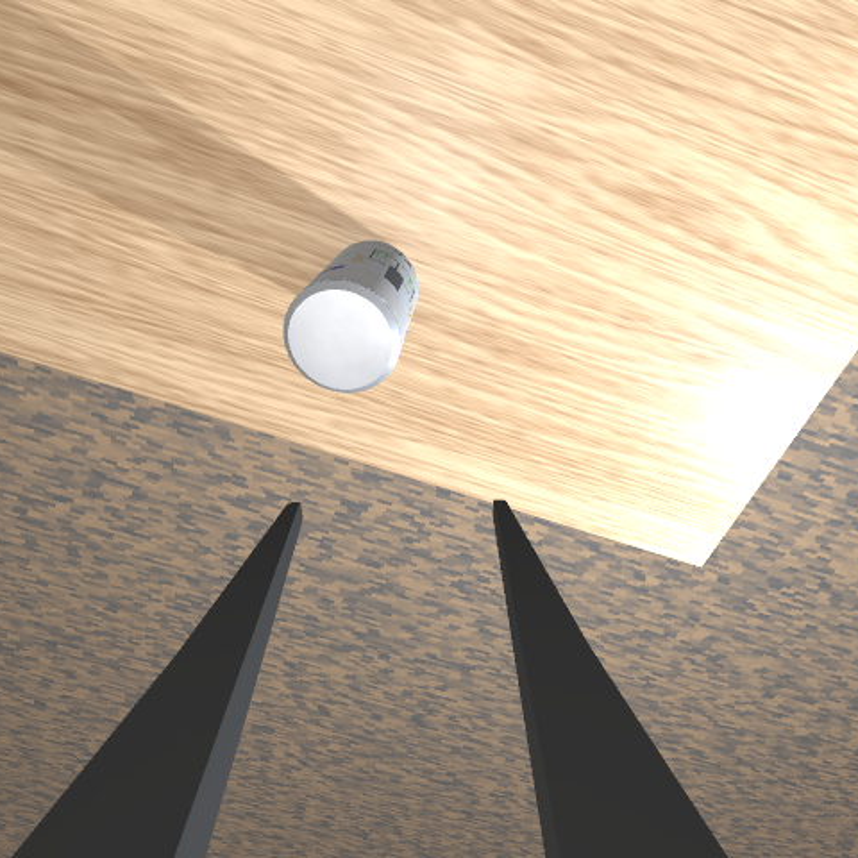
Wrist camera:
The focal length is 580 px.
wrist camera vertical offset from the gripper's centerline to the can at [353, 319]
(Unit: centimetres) Up 0.6 cm.
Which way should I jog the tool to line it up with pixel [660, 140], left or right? Right.
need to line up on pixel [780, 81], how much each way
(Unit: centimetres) Right 22.8 cm; up 12.2 cm.
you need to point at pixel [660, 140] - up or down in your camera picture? Up.
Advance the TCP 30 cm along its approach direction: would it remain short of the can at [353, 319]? No.
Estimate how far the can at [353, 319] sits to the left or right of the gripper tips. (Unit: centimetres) Left 3.1 cm.
